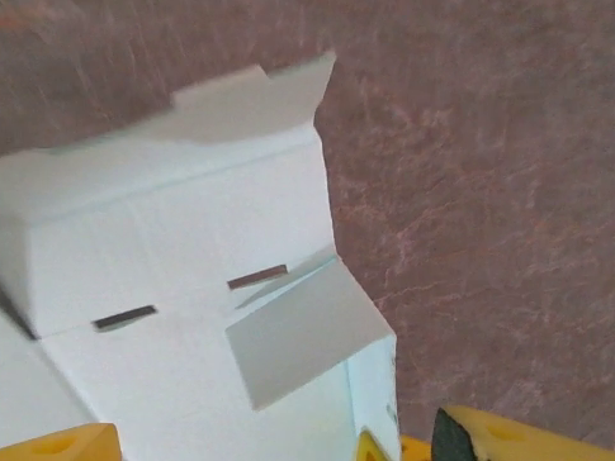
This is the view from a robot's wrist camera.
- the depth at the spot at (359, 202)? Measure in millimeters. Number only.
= 308
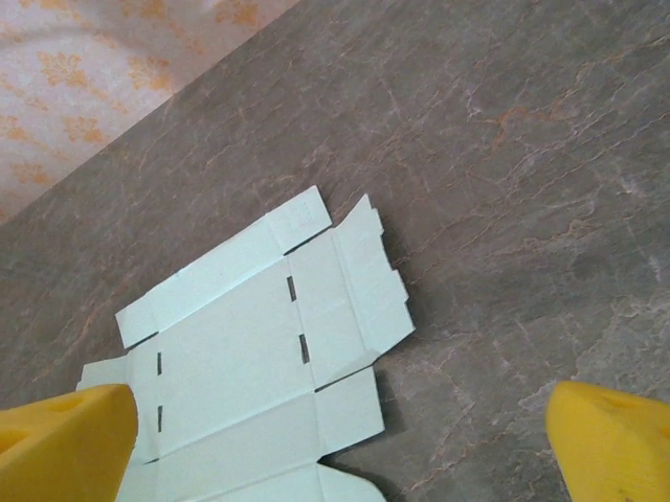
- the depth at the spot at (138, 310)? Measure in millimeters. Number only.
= 383
